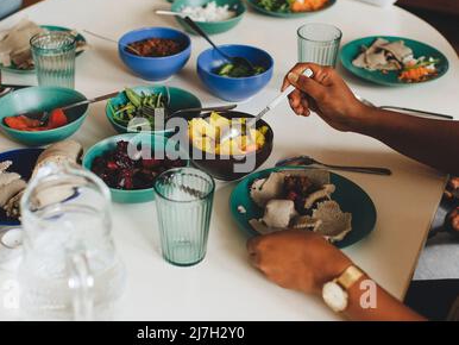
Q1. Is the metal spoon at pixel (322,165) at less than 4 m from the camera?
A1. yep

Q2. Which is farther away in this picture, the glass pitcher or the teal dinner plate at pixel (340,195)?
A2. the teal dinner plate

Q3. Tell me which of the spot at (275,218) and the spot at (431,102) is more distant from the lens.
A3. the spot at (431,102)

Q4. In the actual world, the glass pitcher at pixel (68,246) is how far from the metal spoon at pixel (322,165)?
A4. 0.48 m

Q5. Between the teal dinner plate at pixel (340,195) and the spot at (266,193), what's the distance?
A5. 0.12 m

Q6. Estimate the camera's range to the spot at (266,193).
A6. 1.39 m

Q7. depth of the spot at (329,268)
A7. 1.24 m

Q8. How far apart are the spot at (275,218) and the spot at (431,102) in real space, point to point?
A8. 0.51 m

